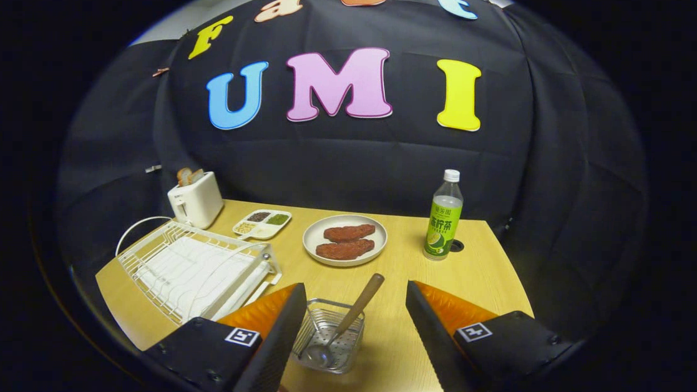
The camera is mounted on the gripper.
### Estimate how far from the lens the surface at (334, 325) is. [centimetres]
The surface at (334, 325) lies at roughly 23.8 cm from the camera.

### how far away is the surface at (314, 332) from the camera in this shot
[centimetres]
From the lens, the surface at (314, 332) is about 22.8 cm away.

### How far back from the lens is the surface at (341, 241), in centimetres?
The camera is separated from the surface at (341, 241) by 45.9 cm.

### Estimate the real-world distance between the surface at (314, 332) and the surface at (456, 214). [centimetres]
The distance of the surface at (314, 332) from the surface at (456, 214) is about 32.9 cm.

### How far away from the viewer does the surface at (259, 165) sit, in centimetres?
From the viewpoint of this photo, the surface at (259, 165) is 71.9 cm away.

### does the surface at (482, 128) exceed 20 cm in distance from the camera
yes

